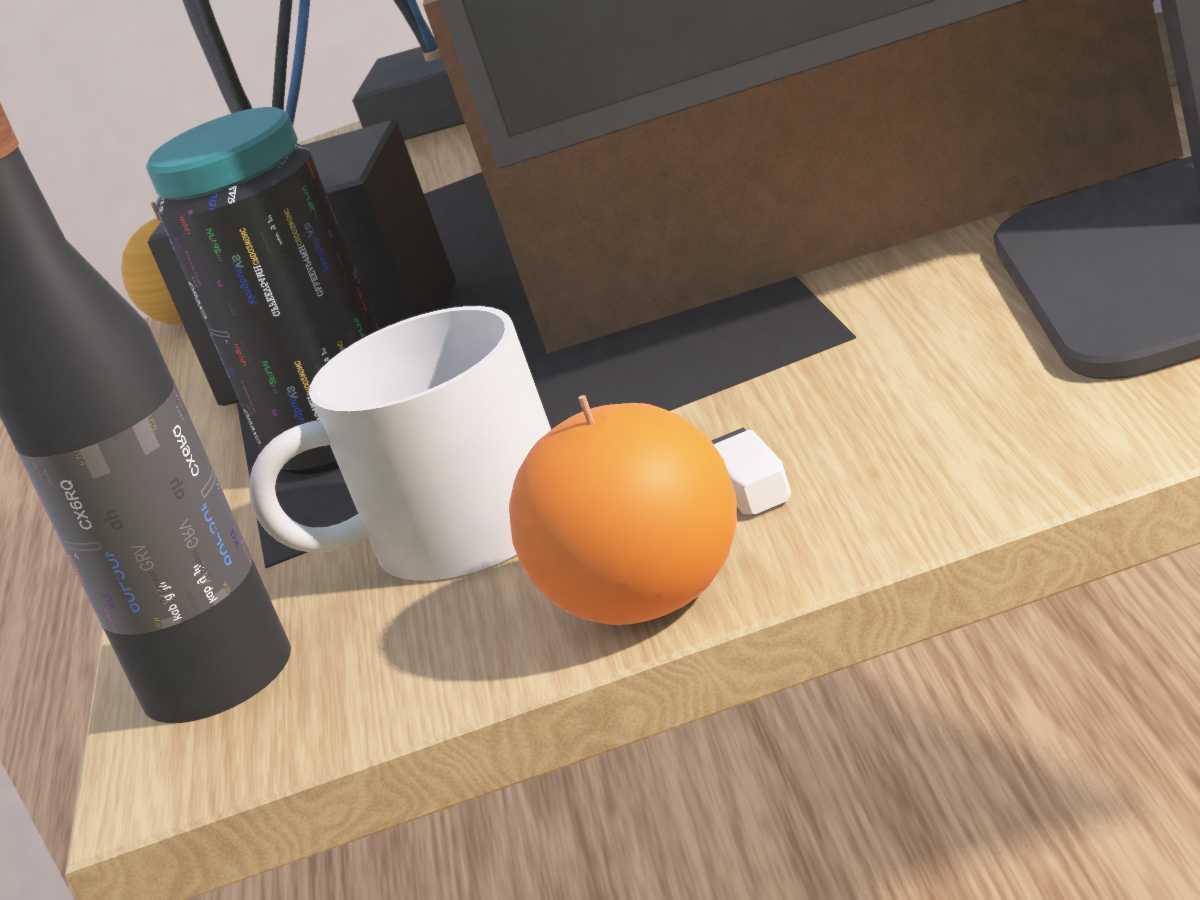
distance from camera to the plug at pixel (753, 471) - 783 mm
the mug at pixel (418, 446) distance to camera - 791 mm
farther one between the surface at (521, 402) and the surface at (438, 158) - The surface at (438, 158)
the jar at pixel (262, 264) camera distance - 893 mm
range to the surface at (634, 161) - 945 mm
